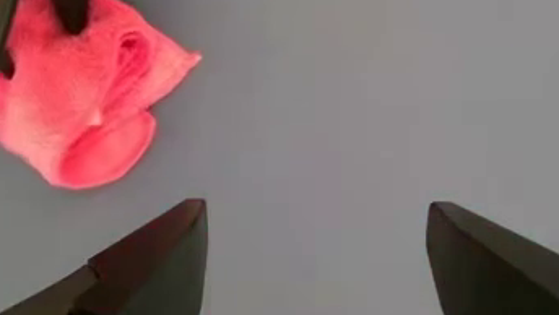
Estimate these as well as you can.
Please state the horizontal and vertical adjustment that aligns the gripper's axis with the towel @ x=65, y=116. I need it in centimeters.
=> left: 10.6 and down: 2.4
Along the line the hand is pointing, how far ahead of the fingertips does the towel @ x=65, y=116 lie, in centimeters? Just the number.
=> 14.2
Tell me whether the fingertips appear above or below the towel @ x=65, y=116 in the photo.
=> below
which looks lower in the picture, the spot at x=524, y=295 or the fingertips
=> the spot at x=524, y=295
